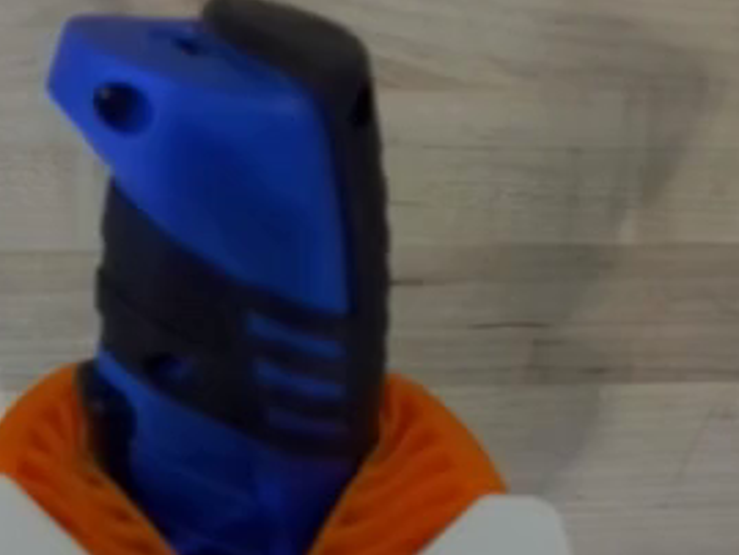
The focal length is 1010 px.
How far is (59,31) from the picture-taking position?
269 mm

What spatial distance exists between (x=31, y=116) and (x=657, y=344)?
0.666ft

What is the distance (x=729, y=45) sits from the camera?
306 millimetres

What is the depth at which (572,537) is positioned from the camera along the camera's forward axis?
0.344 m

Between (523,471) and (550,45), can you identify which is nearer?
(550,45)

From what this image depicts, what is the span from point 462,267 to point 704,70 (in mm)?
86

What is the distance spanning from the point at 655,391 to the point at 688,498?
43 mm

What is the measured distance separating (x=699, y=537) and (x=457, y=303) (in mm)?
123

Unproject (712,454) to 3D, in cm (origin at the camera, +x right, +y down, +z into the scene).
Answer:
(11.1, 5.9, 34.7)

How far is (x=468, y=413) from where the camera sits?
0.325m

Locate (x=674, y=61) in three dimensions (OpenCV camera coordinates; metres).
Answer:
(0.084, -0.060, 0.304)

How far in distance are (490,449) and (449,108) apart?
4.31 inches

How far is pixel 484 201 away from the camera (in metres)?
0.306

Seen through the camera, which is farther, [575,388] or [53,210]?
[575,388]

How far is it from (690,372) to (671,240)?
0.148ft

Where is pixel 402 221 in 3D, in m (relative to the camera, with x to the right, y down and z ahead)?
(0.009, -0.016, 0.303)

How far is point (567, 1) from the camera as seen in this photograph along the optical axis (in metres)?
0.293

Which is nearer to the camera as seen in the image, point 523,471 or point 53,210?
point 53,210

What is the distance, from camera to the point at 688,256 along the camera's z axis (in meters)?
0.324

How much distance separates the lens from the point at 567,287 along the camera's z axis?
1.048ft

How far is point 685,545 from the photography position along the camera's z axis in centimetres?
35.6
